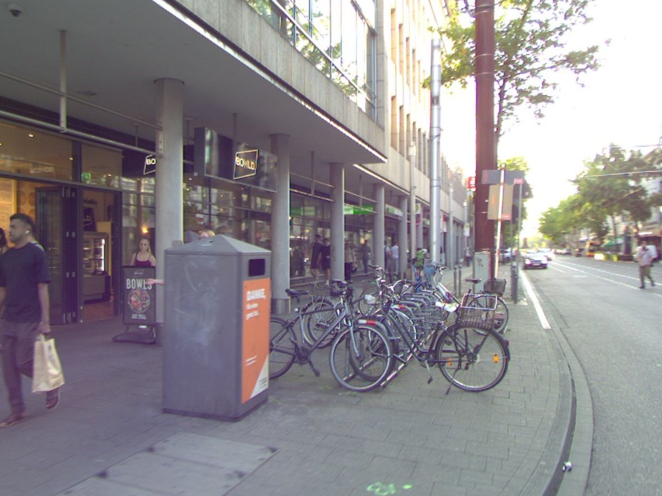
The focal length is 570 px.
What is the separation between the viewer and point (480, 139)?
15.1 m

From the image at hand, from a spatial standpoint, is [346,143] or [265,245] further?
[346,143]

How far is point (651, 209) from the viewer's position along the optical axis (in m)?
70.0

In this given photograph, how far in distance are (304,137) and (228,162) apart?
367 centimetres

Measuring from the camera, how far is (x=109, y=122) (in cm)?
1104

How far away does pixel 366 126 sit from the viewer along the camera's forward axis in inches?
545

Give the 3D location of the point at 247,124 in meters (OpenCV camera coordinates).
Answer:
(-1.72, -2.45, 11.51)

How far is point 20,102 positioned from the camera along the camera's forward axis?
922 centimetres

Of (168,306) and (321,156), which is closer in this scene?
(168,306)

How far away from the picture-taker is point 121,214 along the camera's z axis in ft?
44.6

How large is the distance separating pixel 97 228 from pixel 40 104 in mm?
7984

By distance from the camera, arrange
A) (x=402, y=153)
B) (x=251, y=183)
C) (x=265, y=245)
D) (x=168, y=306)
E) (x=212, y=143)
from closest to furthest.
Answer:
(x=168, y=306) → (x=265, y=245) → (x=212, y=143) → (x=251, y=183) → (x=402, y=153)

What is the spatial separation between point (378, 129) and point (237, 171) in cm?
617

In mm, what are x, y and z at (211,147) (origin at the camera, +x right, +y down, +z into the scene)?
(-1950, -1575, 9051)

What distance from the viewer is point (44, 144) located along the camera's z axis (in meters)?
13.2

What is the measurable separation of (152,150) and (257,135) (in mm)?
5118

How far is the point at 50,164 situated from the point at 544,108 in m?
16.0

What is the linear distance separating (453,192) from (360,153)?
2689 cm

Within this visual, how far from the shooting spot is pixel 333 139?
13363mm

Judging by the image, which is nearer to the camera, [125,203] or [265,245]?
[265,245]

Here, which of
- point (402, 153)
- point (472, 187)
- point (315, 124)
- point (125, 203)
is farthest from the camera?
point (402, 153)

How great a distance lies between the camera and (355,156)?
15907 millimetres

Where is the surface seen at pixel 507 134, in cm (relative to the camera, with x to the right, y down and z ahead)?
(534, -334, 1781)
